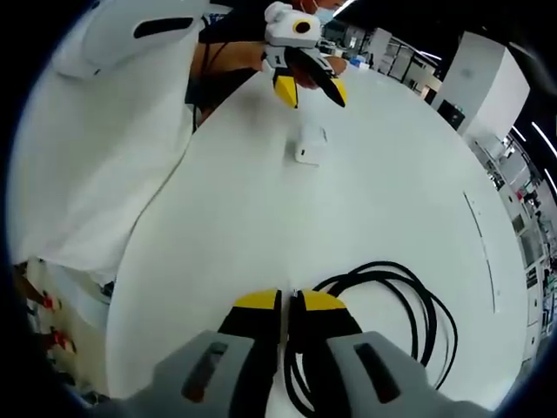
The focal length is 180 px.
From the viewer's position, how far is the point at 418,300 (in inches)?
5.76

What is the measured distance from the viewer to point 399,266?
165 millimetres

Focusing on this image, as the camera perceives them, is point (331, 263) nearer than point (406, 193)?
Yes

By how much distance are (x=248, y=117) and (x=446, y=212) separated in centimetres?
38.6

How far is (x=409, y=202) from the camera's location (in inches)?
8.94

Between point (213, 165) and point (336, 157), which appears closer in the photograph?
point (213, 165)

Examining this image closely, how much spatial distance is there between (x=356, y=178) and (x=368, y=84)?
749 mm

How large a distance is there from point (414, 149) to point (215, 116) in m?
0.427

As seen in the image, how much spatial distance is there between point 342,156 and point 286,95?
0.389ft

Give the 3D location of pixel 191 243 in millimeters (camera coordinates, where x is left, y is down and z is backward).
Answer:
(89, 29, -147)

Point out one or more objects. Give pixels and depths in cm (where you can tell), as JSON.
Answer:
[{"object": "cable", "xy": [426, 301]}, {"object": "adapter", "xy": [308, 144], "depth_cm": 20.3}]

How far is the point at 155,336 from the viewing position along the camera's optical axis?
0.305 feet

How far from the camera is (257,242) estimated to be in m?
0.160

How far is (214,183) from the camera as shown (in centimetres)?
18.9

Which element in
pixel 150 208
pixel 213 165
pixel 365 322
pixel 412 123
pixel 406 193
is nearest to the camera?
pixel 365 322

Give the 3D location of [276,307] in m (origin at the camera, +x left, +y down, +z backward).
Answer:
(0.007, 0.054, -0.093)

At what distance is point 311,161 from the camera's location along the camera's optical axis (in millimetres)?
223

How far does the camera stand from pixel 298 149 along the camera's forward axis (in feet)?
0.685
